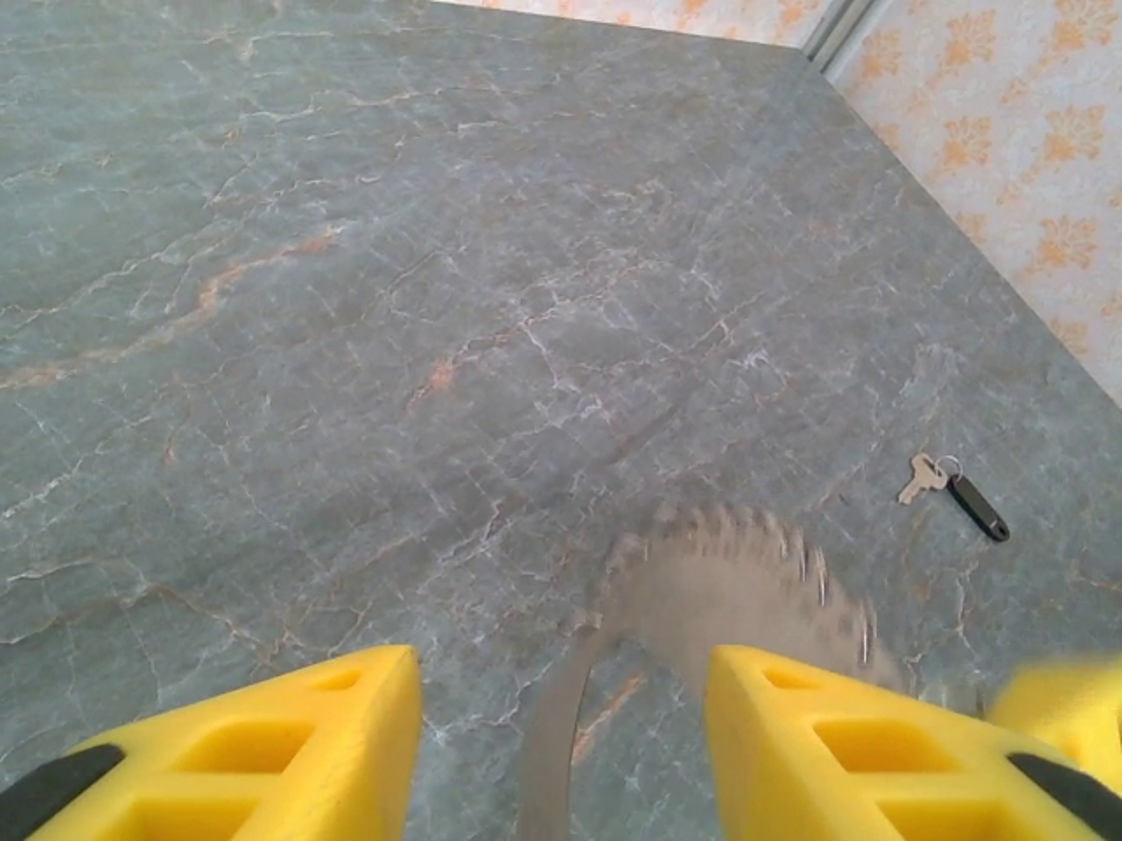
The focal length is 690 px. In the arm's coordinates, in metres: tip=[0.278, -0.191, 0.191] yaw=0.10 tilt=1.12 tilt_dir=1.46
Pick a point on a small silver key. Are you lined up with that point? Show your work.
Small silver key: pixel (930, 477)
Spot straight below the gripper: (363, 818)
Offset right in the picture ≈ 0.320 m
Offset up in the picture ≈ 0.198 m
Picture right, in the arm's axes = (cos(yaw), sin(yaw)) = (cos(0.10), sin(0.10)) = (0.995, 0.100)
Picture up, in the arm's axes = (-sin(yaw), cos(yaw)) = (-0.100, 0.995)
Move = offset right × picture right + offset up × picture up = 0.320 × (0.995, 0.100) + 0.198 × (-0.100, 0.995) = (0.299, 0.229) m
Goal = tip + move = (0.278, -0.191) + (0.299, 0.229) = (0.577, 0.038) m
Length of the move = √(0.299² + 0.229²) = 0.377 m
Lined up (within 0.02 m)? 0.377 ≥ 0.02, so no
